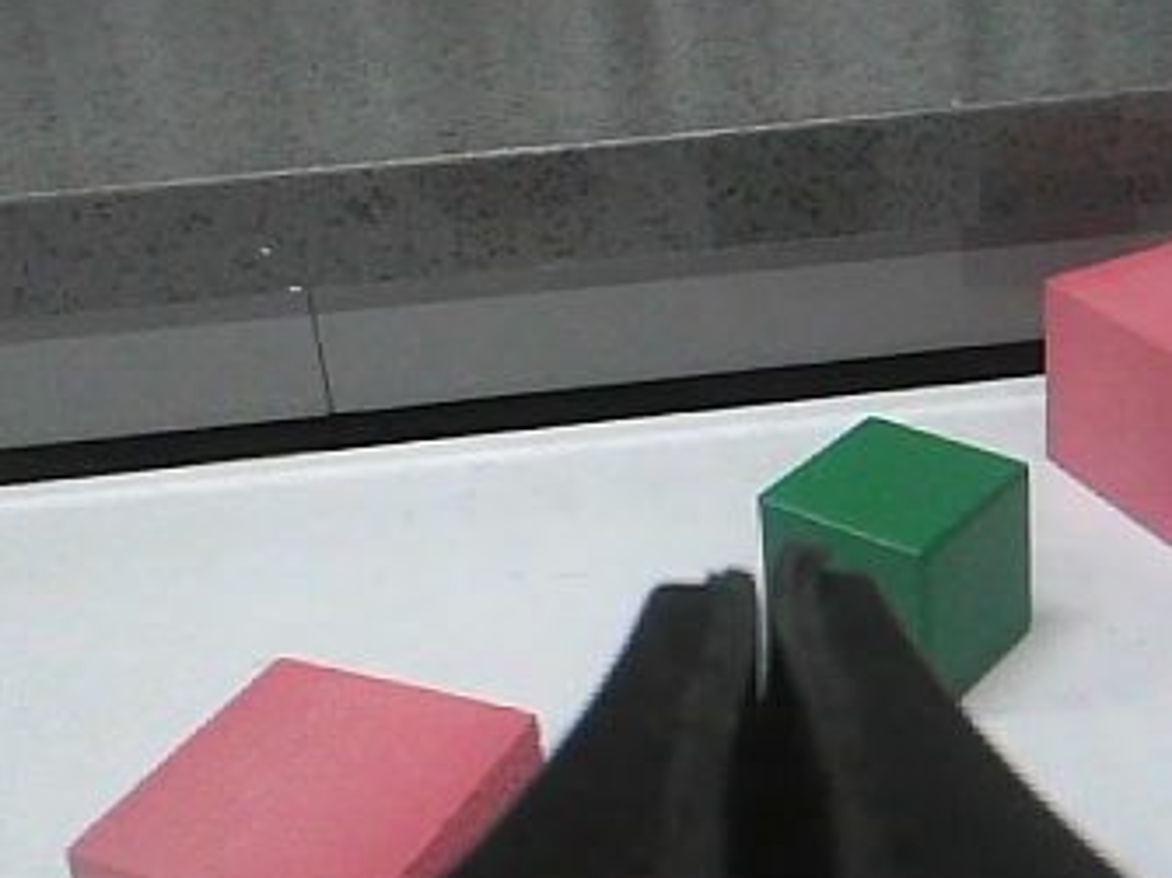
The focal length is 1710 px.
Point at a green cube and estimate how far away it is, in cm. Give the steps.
Pixel: (907, 508)
Edges: (810, 460), (1030, 604)
Span in pixels = √((1030 - 810)² + (604 - 460)²) = 263 px
True span ≈ 6.6 cm
Depth = focal length · true span / span in pixels = 1710 · 6.6 / 263 = 42.9 cm
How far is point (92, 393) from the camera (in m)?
0.555
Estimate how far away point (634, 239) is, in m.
0.539
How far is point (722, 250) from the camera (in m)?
0.544
